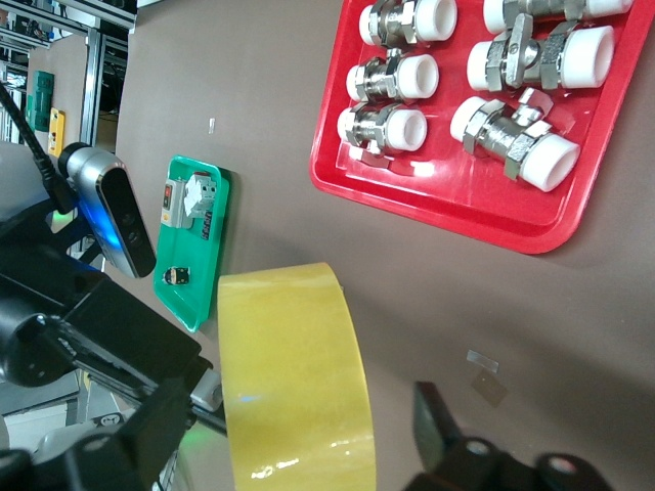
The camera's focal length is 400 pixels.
the tape at [292, 380] camera depth ... 0.17 m
the point at [640, 418] camera distance ... 0.29 m
the point at [245, 411] camera depth ... 0.17 m
depth at the point at [606, 354] ... 0.30 m
farther one between the point at [166, 405] and the point at [620, 437] ... the point at [620, 437]
farther from lens, the point at [541, 125] or the point at [386, 358] ... the point at [386, 358]
